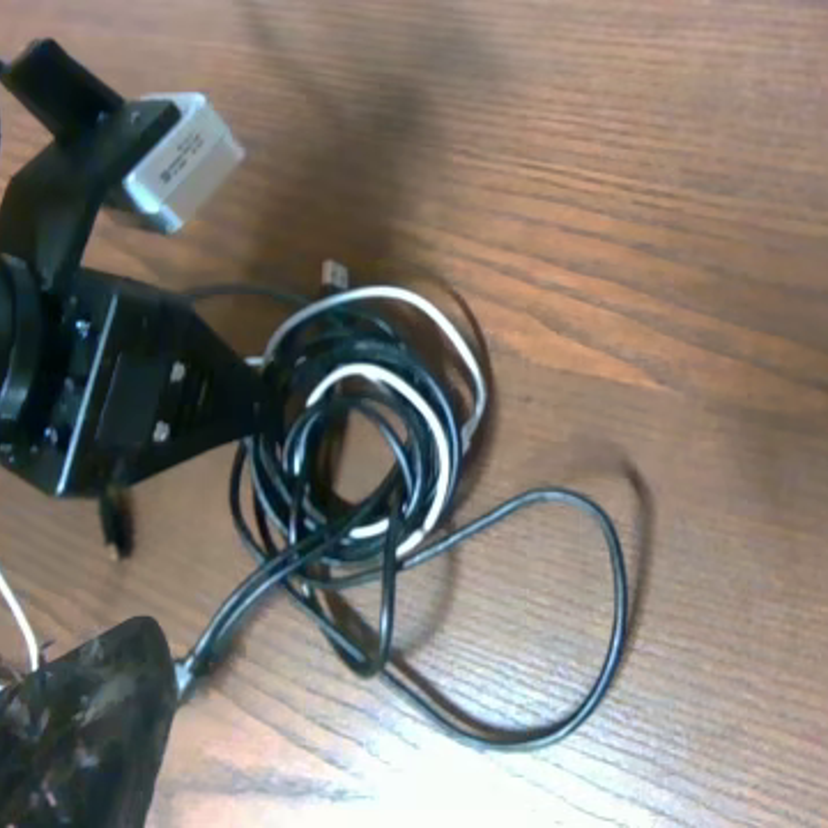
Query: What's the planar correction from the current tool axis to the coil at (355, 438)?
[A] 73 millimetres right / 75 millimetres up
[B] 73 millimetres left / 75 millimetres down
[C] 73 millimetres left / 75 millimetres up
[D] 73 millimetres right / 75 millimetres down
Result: B
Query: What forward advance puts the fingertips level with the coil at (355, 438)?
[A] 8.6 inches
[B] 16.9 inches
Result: A
